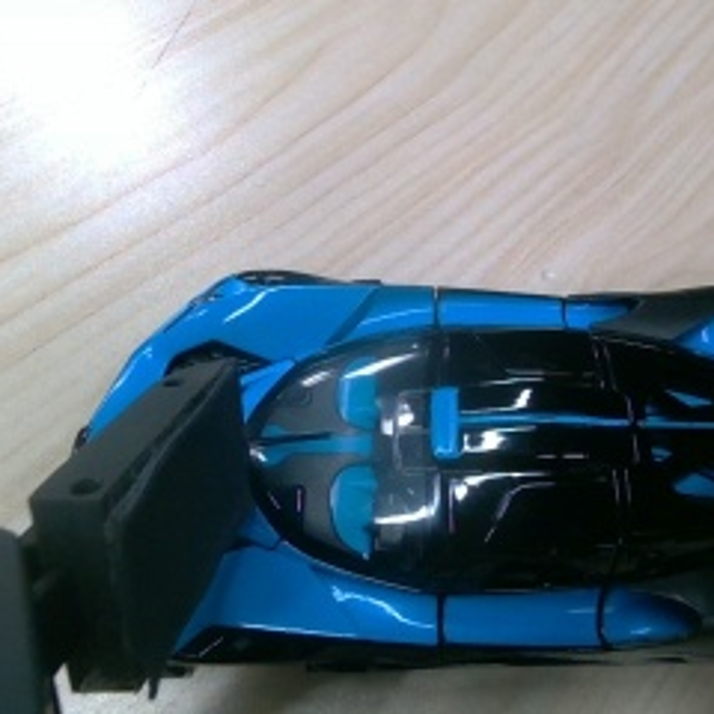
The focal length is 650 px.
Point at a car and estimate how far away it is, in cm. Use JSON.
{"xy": [492, 522], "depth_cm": 9.4}
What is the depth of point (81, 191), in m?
0.15
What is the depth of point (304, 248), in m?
0.15
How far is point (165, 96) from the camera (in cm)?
17.2
